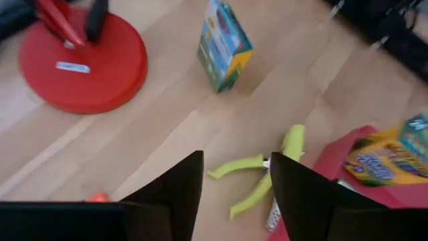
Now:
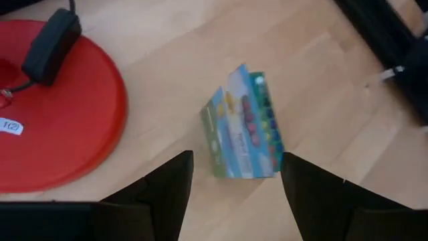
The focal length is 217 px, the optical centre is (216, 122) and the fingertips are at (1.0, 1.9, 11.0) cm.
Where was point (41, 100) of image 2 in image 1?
[94, 52]
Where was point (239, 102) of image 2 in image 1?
[215, 16]
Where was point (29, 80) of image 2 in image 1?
[86, 38]
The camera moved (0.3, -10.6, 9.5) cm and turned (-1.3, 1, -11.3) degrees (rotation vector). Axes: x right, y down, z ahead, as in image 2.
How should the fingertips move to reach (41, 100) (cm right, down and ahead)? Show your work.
In image 1: (94, 52)
Lens distortion: small
Corrected for the turn = (94, 52) rotated by (1.3, -1, 11.3) degrees = (105, 22)
Disparity in y = 22 - 100 = -78 px
Pixels from centre = 22 - 122 = -100 px
Depth = (focal length * move down - pixels from centre * move ahead) / disparity = (217 * (-10.6) - (-100) * 9.5) / (-78) = (-2300.2 - (-950)) / (-78) = -1350.2 / (-78) = 17.3 cm
Right of the camera ≈ -14.1 cm
Down from the camera ≈ -1.8 cm
Offset = (right, down, depth) - fingertips = (-14.1, -1.8, 17.3) - (1.0, 1.9, 11.0) = (-15.1, -3.7, 6.3) cm
Is that point where the fingertips would close? no
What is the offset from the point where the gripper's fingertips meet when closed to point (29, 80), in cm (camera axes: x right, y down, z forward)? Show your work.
In image 1: (86, 38)
Lens distortion: small
Corrected for the turn = (86, 38) rotated by (1.3, -1, 11.3) degrees = (99, 7)
Disparity in y = 7 - 80 = -73 px
Pixels from centre = 7 - 122 = -115 px
Depth = (focal length * move down - pixels from centre * move ahead) / disparity = (217 * (-10.6) - (-115) * 9.5) / (-73) = (-2300.2 - (-1092.5)) / (-73) = -1207.7 / (-73) = 16.5 cm
Right of the camera ≈ -14.4 cm
Down from the camera ≈ -3.3 cm
Offset = (right, down, depth) - fingertips = (-14.4, -3.3, 16.5) - (1.0, 1.9, 11.0) = (-15.4, -5.2, 5.5) cm
Is that point where the fingertips would close? no
